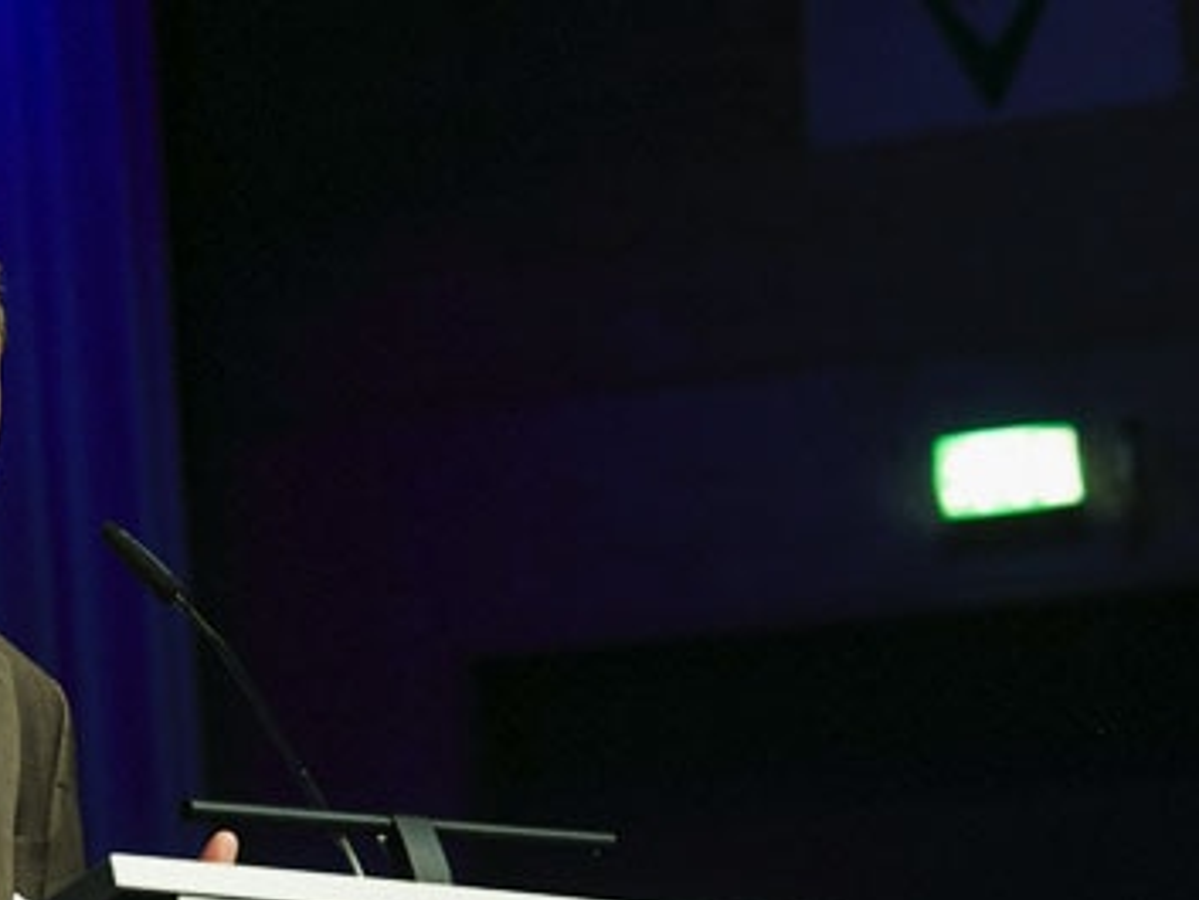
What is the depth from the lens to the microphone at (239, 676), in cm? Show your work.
Edge pixels: (109, 521), (365, 868)
Physical span across the line of sight ≈ 35.5 cm
Apparent span = sqrt((365 - 109)^2 + (868 - 521)^2) = 431 px
Focal length ≈ 6570 px
Depth = focal length * physical span / apparent span = 6570 * 35.5 / 431 = 541.1 cm
